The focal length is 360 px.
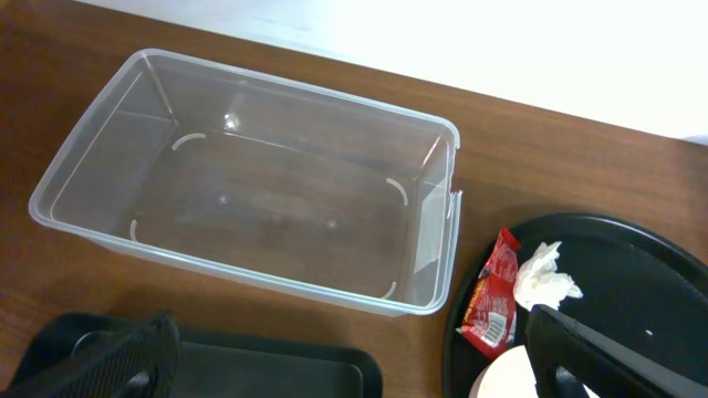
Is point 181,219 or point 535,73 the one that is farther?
point 535,73

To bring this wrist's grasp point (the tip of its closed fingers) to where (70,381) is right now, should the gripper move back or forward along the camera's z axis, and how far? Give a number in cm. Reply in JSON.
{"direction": "back", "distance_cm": 3.5}

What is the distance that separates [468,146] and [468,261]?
0.156m

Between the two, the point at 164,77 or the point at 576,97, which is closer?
the point at 164,77

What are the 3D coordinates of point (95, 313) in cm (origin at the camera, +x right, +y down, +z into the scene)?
(-23.1, 10.2, 31.7)

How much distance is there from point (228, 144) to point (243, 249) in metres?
0.130

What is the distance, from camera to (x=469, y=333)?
0.334 meters

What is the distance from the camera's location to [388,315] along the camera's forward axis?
346mm

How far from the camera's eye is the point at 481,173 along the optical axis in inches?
17.52

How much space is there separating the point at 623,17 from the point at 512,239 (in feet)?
0.887

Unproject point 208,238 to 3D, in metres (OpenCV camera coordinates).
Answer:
(-0.148, 0.039, 0.361)

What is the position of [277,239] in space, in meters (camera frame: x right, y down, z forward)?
(-0.080, 0.041, 0.370)

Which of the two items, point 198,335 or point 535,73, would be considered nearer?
point 198,335

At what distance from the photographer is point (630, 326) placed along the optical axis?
1.227 ft

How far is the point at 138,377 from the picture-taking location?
81 millimetres

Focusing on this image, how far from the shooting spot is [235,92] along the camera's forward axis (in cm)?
36.2

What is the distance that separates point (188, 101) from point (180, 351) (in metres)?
0.251

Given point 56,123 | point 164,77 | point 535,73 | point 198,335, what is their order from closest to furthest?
point 198,335, point 164,77, point 56,123, point 535,73

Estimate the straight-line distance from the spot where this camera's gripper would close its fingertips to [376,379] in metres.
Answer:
0.239

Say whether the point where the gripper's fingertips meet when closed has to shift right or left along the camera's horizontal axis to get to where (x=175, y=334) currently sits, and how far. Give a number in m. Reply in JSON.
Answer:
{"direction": "left", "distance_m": 0.047}

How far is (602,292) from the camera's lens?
38.7cm

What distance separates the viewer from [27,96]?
409 millimetres

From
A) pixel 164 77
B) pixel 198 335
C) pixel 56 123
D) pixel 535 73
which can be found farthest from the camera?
pixel 535 73

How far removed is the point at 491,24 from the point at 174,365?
0.461 meters

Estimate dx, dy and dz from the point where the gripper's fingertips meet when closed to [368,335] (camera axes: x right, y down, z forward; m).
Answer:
(0.014, 0.095, 0.244)

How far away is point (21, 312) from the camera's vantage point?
12.20 inches

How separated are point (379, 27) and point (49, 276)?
441 millimetres
